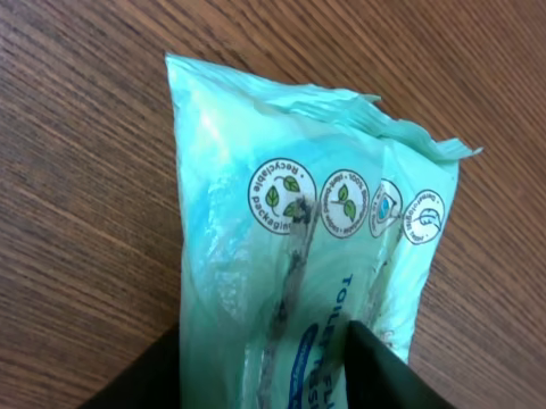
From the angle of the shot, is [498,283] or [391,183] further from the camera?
[498,283]

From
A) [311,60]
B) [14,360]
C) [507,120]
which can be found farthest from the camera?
[507,120]

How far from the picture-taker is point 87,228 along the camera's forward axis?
9.1cm

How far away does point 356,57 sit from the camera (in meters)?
0.11

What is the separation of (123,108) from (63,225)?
0.106 feet

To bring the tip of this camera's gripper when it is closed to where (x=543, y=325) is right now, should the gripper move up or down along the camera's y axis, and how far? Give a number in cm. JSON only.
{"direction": "down", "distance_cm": 2.0}

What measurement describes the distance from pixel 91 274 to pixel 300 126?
0.06 meters

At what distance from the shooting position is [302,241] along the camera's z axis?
79 mm

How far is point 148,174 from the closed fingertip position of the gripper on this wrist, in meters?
0.05

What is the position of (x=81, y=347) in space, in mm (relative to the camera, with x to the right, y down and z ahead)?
(-49, 37, 94)

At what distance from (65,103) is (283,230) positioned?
0.06 metres

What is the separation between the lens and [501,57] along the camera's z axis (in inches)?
5.38

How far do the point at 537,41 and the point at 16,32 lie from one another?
17.4cm

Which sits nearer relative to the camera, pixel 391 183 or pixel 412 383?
pixel 412 383

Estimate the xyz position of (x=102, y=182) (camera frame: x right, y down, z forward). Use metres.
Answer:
(-0.042, -0.006, 0.091)

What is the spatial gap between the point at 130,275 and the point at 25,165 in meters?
0.04

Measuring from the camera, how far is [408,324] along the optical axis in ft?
0.34

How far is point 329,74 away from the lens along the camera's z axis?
111 mm

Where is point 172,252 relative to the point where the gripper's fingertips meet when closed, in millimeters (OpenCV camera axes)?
(-26, -21, 5)

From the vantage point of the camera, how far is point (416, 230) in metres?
0.10

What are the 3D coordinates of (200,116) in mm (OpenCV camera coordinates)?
(-15, -18, 75)

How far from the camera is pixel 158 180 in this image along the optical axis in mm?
96

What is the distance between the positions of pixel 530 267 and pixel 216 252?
5.84 inches

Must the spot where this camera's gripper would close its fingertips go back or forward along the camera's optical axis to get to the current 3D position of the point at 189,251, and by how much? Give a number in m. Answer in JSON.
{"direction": "back", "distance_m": 0.019}

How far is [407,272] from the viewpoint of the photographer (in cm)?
9.9

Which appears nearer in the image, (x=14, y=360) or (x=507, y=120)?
(x=14, y=360)

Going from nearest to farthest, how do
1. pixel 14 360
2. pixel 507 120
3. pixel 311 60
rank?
pixel 14 360
pixel 311 60
pixel 507 120
